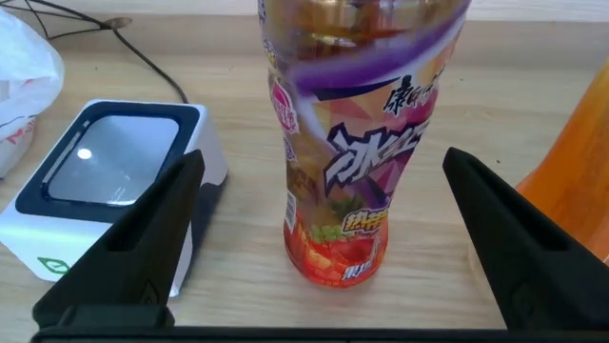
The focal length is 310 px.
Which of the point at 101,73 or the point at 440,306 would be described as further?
the point at 101,73

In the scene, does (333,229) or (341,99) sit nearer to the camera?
(341,99)

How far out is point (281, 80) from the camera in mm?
94

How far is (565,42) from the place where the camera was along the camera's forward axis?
37.8cm

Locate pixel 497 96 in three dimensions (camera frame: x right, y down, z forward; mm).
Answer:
(198, -74, 317)

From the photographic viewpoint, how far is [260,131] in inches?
11.70

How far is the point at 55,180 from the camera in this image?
178mm

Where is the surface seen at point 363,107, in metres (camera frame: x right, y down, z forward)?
(0.017, -0.018, 0.089)

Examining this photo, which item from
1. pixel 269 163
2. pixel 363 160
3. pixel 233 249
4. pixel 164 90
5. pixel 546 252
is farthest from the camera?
pixel 164 90

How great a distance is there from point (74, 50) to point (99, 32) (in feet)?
0.186

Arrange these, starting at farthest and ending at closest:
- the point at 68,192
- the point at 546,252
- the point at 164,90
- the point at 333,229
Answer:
the point at 164,90 > the point at 68,192 > the point at 333,229 > the point at 546,252

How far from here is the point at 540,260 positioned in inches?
2.83

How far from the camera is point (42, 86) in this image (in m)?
0.266

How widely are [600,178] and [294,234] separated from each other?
13.3cm

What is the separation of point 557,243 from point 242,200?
198mm

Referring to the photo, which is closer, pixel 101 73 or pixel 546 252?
pixel 546 252

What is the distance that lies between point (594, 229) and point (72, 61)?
1.745 ft

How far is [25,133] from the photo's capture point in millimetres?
279

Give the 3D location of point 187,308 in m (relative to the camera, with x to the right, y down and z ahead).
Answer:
(-0.071, 0.086, 0.189)

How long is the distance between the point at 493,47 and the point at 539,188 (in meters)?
0.302

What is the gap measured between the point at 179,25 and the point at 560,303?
53.4cm

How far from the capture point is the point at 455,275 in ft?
0.636

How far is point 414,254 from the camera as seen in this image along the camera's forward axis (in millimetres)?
205
